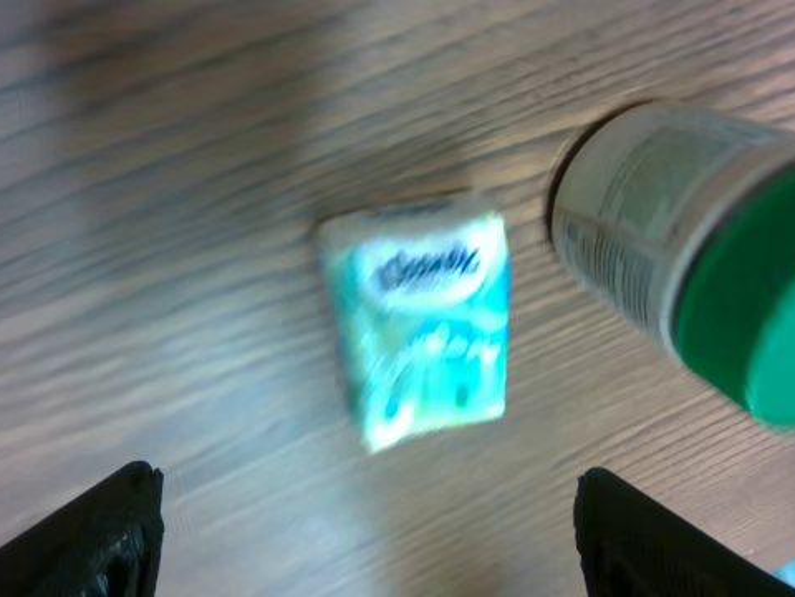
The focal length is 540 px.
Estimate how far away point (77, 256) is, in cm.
14.3
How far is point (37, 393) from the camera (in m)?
0.16
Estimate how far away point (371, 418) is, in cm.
17.0
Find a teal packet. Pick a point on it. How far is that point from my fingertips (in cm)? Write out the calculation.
Where the fingertips would meet: pixel (381, 493), depth ~ 9.5 cm
Teal packet: pixel (414, 256), depth ~ 14.5 cm
Forward = object depth - fingertip depth = 14.5 - 9.5 = 5.0 cm
Right of the fingertips ~ 0.9 cm
Down from the fingertips ~ -4.6 cm
Straight-line distance = sqrt(forward**2 + right**2 + down**2) = sqrt(5.0**2 + 0.9**2 + (-4.6)**2) = 6.9 cm
